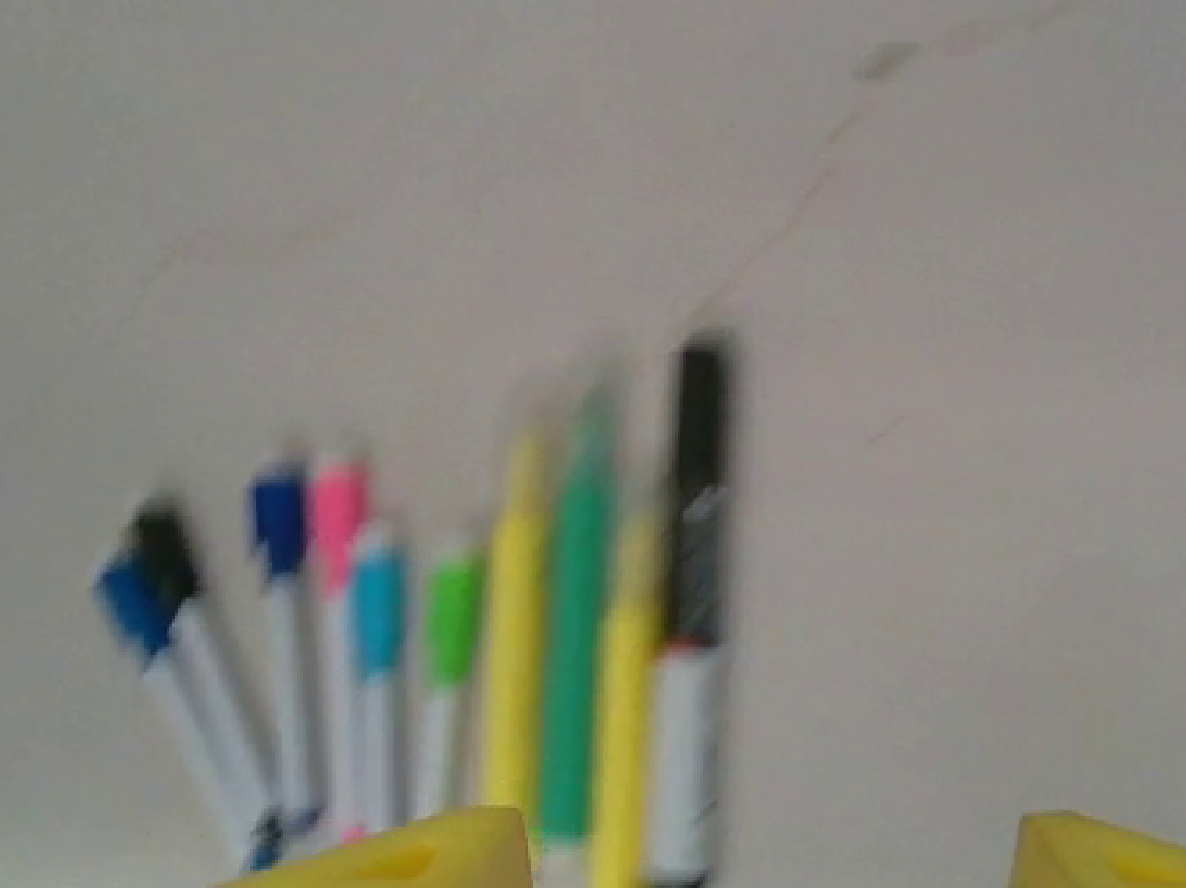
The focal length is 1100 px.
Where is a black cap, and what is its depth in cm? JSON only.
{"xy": [165, 553], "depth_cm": 32.8}
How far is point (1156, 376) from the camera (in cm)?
26.3
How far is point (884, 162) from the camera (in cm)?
28.9
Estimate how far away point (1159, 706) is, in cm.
25.5
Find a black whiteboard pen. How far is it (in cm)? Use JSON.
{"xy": [690, 667], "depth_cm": 27.8}
